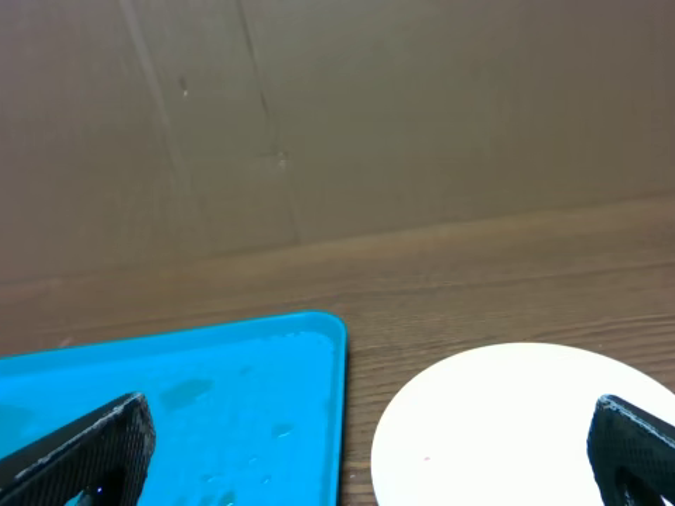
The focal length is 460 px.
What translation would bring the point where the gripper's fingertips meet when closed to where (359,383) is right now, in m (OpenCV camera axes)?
(0.012, 0.070, 0.272)

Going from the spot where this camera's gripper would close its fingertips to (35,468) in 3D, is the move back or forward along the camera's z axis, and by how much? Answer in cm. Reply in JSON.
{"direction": "back", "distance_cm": 2.8}

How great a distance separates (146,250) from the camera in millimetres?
696

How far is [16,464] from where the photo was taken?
6.6 centimetres

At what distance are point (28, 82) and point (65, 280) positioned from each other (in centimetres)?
28.2

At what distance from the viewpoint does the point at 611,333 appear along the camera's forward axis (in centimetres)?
35.0

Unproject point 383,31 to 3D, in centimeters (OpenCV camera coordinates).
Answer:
(5.4, -25.7, 52.5)

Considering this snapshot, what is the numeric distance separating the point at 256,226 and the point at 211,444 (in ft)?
1.19

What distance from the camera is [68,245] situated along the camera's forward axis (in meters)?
0.71

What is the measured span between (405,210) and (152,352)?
349mm

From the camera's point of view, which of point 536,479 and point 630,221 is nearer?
point 536,479

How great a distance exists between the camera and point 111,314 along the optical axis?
579mm

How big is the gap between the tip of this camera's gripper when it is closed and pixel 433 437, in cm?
22.0

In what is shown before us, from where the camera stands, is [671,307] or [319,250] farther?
[319,250]

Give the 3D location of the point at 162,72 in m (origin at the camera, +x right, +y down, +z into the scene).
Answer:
(-0.218, -0.226, 0.582)

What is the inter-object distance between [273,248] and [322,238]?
72 millimetres

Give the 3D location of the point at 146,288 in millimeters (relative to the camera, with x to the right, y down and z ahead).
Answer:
(-251, 47, 622)

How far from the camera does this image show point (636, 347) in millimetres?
330

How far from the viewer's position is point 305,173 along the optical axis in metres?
0.61

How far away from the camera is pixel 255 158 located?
2.010 ft

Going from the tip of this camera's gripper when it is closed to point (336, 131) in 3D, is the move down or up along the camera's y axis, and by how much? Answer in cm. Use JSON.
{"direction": "up", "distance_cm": 19.0}

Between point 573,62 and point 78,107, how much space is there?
2.044ft

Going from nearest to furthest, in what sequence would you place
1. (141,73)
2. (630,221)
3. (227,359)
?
(227,359), (630,221), (141,73)

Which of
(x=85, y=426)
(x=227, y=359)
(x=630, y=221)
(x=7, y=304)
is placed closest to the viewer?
(x=85, y=426)

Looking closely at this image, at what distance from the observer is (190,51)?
56.6cm

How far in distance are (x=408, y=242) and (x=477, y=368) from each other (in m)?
0.28

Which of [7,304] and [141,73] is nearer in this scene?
[141,73]
